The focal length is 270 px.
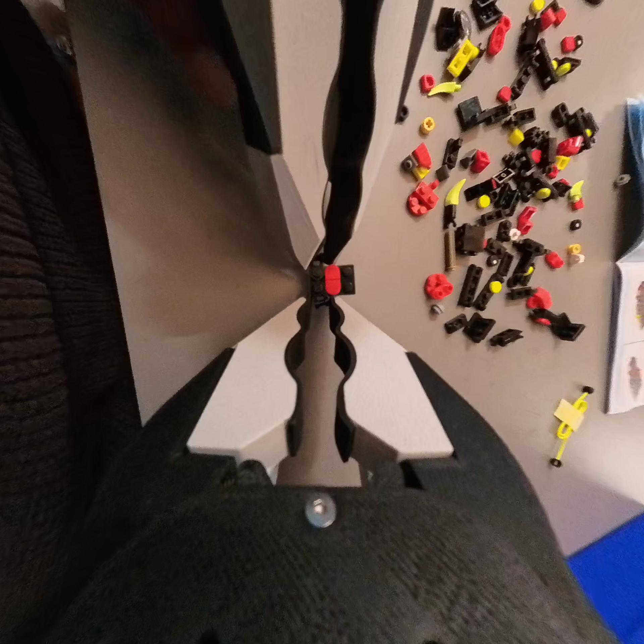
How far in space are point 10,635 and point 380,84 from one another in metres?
0.26

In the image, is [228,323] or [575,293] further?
[575,293]

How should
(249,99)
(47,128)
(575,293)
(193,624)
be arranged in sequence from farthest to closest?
(575,293) > (47,128) > (249,99) > (193,624)

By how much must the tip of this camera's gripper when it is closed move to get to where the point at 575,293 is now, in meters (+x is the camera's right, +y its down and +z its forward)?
(0.206, -0.008, 0.067)

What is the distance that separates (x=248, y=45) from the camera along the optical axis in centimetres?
6.1

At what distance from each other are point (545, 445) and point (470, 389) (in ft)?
0.33

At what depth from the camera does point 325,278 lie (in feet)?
0.46

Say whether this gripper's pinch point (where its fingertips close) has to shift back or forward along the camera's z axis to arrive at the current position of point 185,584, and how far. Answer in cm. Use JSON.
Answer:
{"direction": "back", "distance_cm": 11.2}

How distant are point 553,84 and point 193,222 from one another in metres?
0.27

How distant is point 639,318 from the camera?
0.24m

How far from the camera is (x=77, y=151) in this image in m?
0.12

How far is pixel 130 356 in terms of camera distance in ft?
0.44

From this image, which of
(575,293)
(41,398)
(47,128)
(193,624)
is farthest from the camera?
(575,293)

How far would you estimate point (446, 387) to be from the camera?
8.0 centimetres

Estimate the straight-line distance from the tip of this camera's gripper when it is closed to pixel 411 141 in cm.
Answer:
11.3

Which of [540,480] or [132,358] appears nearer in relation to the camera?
[132,358]

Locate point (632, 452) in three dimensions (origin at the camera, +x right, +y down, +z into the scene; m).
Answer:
(0.299, 0.126, 0.261)

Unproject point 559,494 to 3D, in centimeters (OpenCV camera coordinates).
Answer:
(20.8, 15.1, 23.6)

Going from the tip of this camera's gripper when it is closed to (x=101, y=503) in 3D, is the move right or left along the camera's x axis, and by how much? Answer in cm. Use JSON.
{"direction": "left", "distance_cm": 4.4}

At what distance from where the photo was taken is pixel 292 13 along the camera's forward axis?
0.06 metres

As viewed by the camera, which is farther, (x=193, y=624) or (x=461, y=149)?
(x=461, y=149)

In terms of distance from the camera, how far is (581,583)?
0.22 meters

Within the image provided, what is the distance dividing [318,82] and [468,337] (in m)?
0.18

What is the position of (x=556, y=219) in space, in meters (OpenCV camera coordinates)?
(0.180, -0.078, 0.206)

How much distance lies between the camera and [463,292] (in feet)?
0.61

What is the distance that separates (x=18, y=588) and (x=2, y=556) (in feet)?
0.07

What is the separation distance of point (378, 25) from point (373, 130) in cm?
2.7
